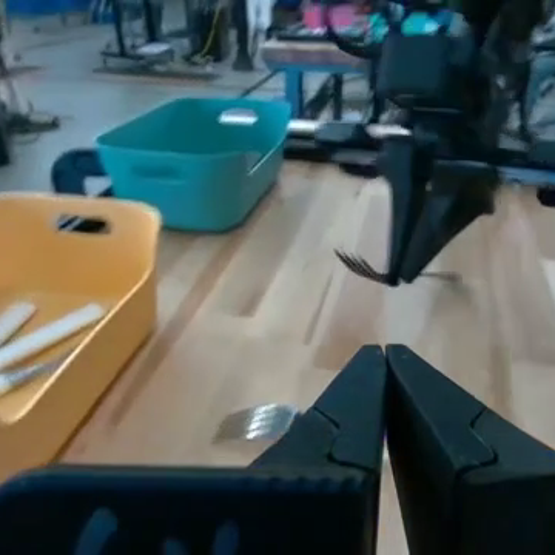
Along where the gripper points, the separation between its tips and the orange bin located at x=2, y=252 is 0.241m.
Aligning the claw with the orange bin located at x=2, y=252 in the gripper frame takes 0.254m left and 0.045m down.
